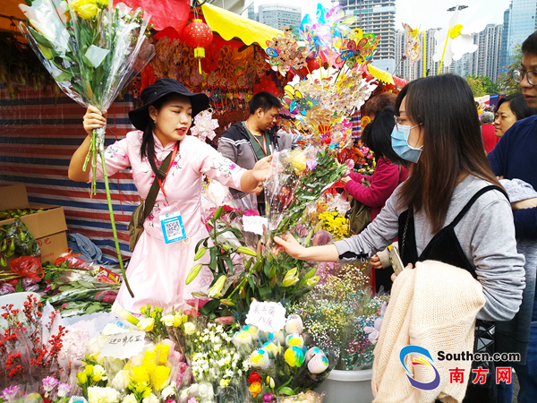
Question: Estimate the physical length of the red paper lantern at (198, 38) from the picture. [metres]
Answer: ~0.3 m

Question: What is the true length of the black wide-brim hat, not its size in pixels (metres)?
Answer: ~0.3 m

Question: Do you think the price tag at (123, 345) or the colorful pinwheel at (357, 50) is bigger in real life?
Answer: The colorful pinwheel

Question: Which is further into the scene, the black wide-brim hat or the red paper lantern at (198, 38)?
Answer: The red paper lantern

